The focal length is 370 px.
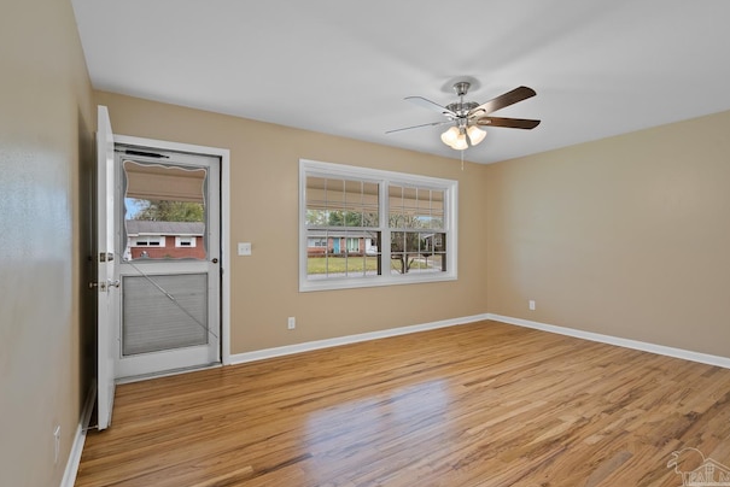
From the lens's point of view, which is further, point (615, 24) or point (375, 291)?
point (375, 291)

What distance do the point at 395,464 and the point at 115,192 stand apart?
3.09 metres

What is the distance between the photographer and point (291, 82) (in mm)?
2973

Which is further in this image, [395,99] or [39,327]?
[395,99]

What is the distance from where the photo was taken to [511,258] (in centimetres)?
548

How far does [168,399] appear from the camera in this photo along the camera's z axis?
9.38ft

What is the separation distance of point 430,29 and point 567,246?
3.65 meters

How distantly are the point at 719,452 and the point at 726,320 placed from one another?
6.83 ft

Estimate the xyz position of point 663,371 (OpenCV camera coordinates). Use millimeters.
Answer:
(2770, 1194, 3389)

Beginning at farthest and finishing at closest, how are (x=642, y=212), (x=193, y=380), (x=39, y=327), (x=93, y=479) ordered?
(x=642, y=212), (x=193, y=380), (x=93, y=479), (x=39, y=327)

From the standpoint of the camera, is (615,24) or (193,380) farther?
(193,380)

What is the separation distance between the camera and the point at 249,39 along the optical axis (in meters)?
2.37

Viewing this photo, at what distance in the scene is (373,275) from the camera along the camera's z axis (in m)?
4.78

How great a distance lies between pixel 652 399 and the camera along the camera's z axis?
2.80m

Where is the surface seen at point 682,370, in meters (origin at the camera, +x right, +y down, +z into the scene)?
(2.97, 1.19, 3.41)

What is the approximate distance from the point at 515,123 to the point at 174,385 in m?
3.57

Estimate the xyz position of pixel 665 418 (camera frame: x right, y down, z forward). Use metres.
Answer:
(2.05, 1.20, 2.49)

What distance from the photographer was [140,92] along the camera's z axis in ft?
10.3

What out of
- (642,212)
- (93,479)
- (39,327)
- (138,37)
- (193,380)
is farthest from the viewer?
(642,212)

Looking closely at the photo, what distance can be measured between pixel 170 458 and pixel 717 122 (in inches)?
209

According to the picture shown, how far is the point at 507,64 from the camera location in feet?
8.62

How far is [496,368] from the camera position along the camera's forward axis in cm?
353

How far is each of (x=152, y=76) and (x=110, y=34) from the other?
1.84 feet
